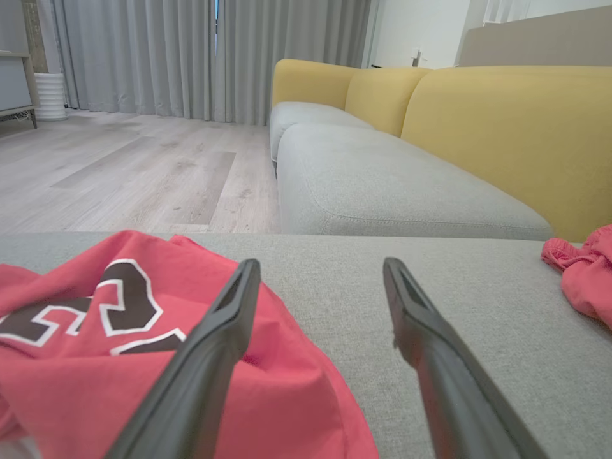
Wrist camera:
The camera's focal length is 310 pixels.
Measured from the camera, the yellow backrest at (549, 127) is 0.7 m away.
Straight-line distance, the spot at (507, 41) to the spot at (598, 157): 1.0 m.
The actual distance between the wooden floor at (70, 171) and the yellow backrest at (549, 127) is close to 1.9 m.
The wooden floor at (70, 171) has a depth from the camera of 1.6 m.
